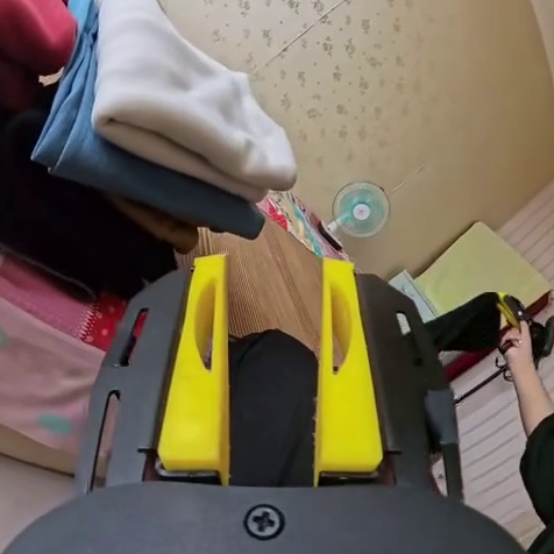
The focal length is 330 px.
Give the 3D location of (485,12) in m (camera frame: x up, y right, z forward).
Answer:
(2.385, 1.894, 1.993)

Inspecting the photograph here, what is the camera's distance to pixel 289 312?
3.502ft

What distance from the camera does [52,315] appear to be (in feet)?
1.488

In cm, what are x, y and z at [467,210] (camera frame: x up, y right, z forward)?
(78.5, 226.6, 346.4)

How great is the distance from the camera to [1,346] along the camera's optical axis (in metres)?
0.440

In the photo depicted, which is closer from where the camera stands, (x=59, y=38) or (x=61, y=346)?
(x=59, y=38)

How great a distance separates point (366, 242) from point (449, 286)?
1191 millimetres

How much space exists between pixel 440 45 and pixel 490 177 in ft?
5.647

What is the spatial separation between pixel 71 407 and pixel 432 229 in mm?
3814

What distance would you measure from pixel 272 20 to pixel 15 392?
251.7 centimetres

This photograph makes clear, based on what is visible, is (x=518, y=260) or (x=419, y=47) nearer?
(x=419, y=47)

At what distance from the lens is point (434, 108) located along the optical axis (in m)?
2.569

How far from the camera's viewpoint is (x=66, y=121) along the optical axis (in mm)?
300

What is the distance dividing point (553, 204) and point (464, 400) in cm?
281.4

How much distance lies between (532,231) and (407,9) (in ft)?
10.181

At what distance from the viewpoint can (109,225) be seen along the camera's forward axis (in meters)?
0.438

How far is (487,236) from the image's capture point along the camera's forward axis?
345.0 centimetres

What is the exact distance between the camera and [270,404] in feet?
1.566

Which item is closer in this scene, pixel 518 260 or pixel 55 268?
pixel 55 268

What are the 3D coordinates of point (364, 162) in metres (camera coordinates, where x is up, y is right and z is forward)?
(1.041, 0.800, 2.810)

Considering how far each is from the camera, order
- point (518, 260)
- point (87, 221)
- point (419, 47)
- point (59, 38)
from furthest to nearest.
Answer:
point (518, 260) > point (419, 47) > point (87, 221) > point (59, 38)

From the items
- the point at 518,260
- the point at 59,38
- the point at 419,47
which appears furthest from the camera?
the point at 518,260

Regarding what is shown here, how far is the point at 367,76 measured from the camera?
2287 mm
